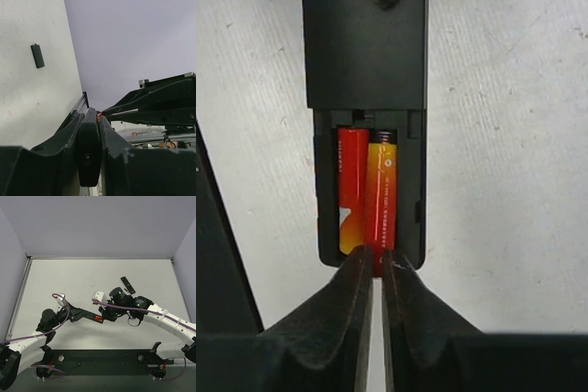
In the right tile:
Comparing the spot at (396, 59) and the desk at pixel (581, 274), the smaller distance from the camera belongs to the spot at (396, 59).
The actual distance between the spot at (282, 40) and the spot at (358, 208) is close to 20.8cm.
From the camera's viewpoint, the farther of the spot at (282, 40) and the spot at (407, 23) is the spot at (282, 40).
Measured point to point, the desk at pixel (581, 274) and the spot at (481, 245) are 7.0cm apart.
